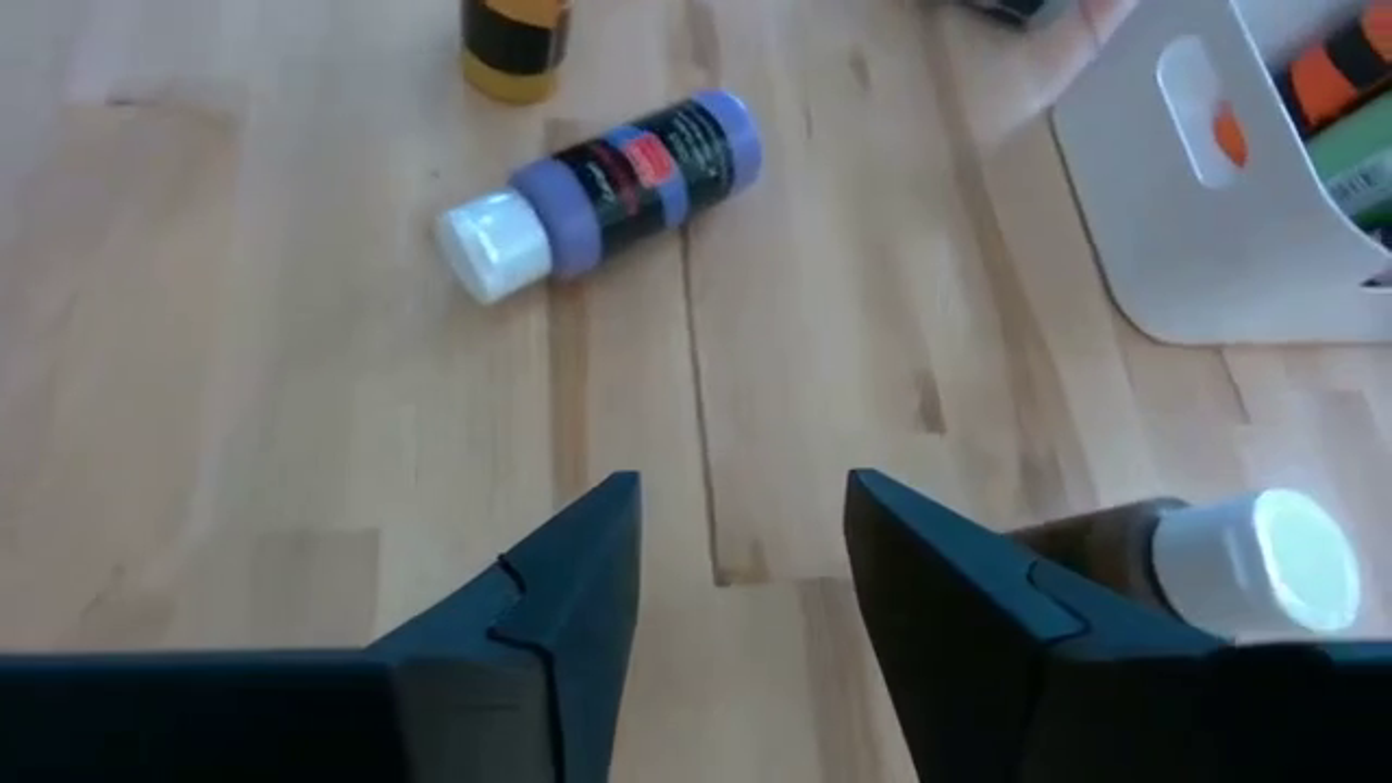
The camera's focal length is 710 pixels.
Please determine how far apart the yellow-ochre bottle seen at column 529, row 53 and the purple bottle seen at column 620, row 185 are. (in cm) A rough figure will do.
6 centimetres.
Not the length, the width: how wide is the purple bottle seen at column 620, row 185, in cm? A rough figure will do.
3 centimetres.
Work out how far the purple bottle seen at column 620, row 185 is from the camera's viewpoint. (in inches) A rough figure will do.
8 inches.
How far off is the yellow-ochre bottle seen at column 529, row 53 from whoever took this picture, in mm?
216 millimetres.
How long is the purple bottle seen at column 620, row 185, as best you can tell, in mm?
101 millimetres.
